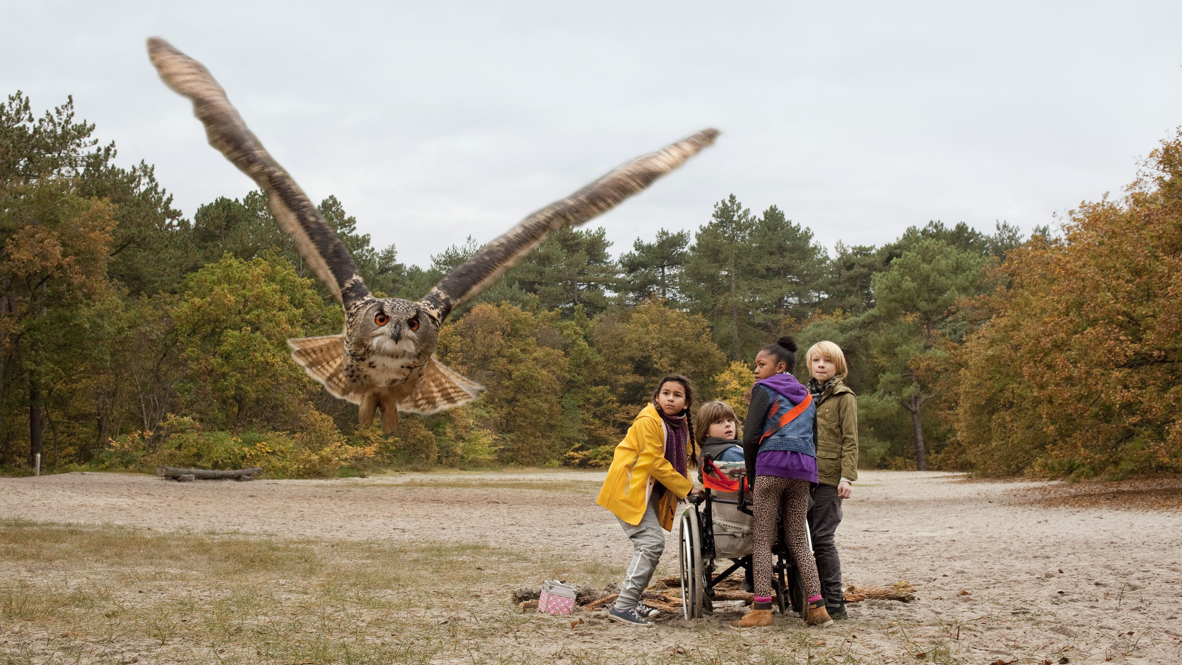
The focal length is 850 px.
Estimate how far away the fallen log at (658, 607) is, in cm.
611.7
